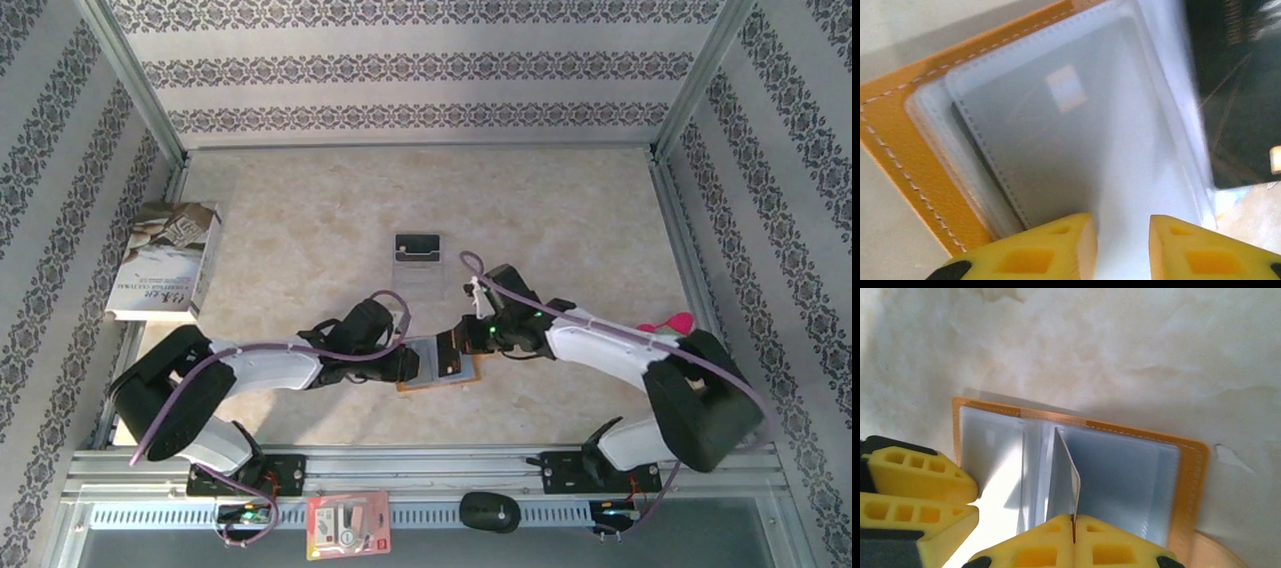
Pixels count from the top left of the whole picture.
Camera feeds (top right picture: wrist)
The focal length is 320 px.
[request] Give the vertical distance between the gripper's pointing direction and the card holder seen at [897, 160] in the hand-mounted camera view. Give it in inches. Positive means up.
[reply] 1.2
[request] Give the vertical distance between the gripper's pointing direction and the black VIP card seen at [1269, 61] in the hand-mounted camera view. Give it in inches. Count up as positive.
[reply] 1.6
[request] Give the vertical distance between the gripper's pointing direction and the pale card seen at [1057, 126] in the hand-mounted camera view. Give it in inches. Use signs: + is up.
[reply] 1.2
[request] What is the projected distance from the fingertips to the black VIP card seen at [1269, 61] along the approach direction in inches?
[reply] 1.2
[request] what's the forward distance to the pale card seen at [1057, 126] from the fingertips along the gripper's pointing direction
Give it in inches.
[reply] 0.3
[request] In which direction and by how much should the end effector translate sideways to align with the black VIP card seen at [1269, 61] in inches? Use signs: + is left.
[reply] -1.9
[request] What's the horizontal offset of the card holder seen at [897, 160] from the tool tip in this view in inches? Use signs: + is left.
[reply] 2.0
